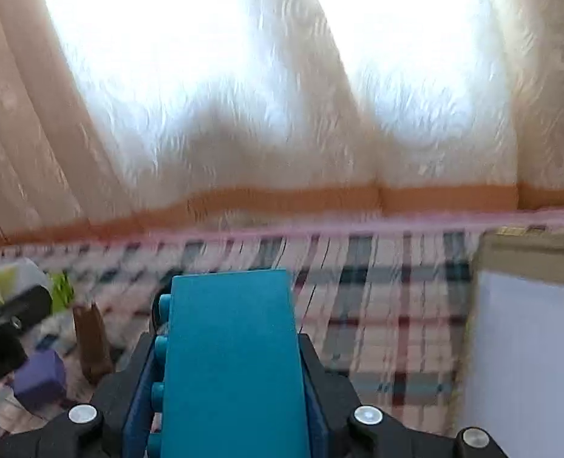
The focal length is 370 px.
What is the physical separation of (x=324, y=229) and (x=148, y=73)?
238mm

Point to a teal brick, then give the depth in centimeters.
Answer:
(234, 369), 9.6 centimeters

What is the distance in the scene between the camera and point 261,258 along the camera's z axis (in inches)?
13.39

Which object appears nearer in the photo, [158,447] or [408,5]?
[158,447]

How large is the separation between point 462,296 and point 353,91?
189 mm

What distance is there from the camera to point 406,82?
0.286 metres

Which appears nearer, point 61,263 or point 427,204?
point 427,204

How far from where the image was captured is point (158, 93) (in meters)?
0.359

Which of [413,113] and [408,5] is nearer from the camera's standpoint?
[408,5]

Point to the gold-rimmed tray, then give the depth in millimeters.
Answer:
[540,315], 194 millimeters

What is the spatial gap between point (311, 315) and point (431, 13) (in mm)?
253

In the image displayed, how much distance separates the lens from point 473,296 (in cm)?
22.2

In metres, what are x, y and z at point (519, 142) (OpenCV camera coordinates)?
(0.224, -0.081, 0.291)

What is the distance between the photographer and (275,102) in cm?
32.2

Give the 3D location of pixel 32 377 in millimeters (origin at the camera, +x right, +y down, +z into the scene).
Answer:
(-177, 108, 210)

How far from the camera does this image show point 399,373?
0.658 ft

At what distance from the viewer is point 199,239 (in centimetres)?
39.1

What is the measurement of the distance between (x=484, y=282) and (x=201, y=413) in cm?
21.1

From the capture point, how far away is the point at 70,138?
0.375m
